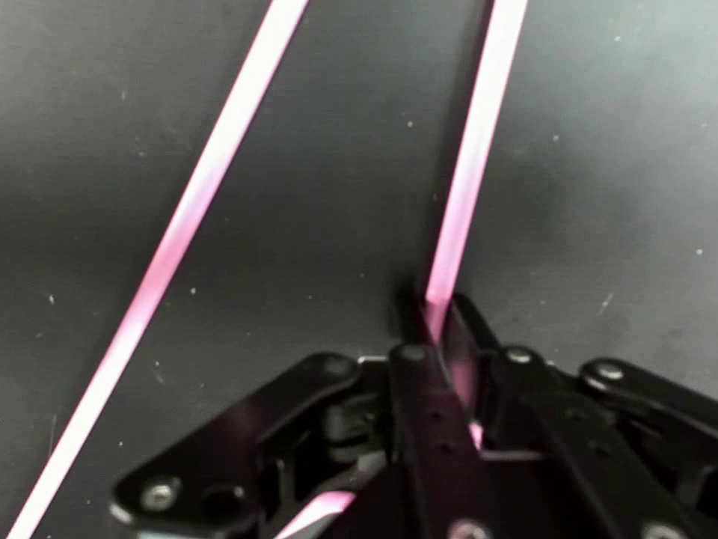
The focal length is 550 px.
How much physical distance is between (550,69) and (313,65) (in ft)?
0.203

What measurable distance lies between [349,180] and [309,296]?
0.128 feet

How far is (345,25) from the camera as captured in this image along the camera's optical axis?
141mm

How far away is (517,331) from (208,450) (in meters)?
0.115

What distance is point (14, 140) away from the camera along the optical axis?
0.151 meters

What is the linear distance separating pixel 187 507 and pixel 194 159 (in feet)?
0.333

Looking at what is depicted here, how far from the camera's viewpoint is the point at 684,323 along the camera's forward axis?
0.178 meters

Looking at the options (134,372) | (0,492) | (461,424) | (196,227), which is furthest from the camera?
(0,492)

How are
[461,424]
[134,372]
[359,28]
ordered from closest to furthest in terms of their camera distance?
[461,424]
[359,28]
[134,372]

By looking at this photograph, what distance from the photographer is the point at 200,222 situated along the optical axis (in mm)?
162

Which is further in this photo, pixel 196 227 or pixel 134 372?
pixel 134 372

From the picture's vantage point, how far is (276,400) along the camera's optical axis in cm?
10.7

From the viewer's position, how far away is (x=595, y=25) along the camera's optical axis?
0.142 meters

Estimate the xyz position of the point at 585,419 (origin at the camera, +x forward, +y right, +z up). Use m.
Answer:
(0.099, 0.040, -0.027)

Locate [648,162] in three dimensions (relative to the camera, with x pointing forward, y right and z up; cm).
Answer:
(15.7, 8.0, 3.0)

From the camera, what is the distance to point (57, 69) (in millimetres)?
144

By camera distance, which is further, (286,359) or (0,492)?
(0,492)

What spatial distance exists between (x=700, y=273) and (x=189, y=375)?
0.540ft

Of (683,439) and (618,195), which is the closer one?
(683,439)

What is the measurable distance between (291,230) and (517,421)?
8.5cm

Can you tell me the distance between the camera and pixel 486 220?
0.162 metres

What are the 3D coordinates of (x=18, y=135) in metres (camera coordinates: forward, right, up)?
(0.150, -0.096, 0.038)

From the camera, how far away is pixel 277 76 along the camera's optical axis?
0.477 ft
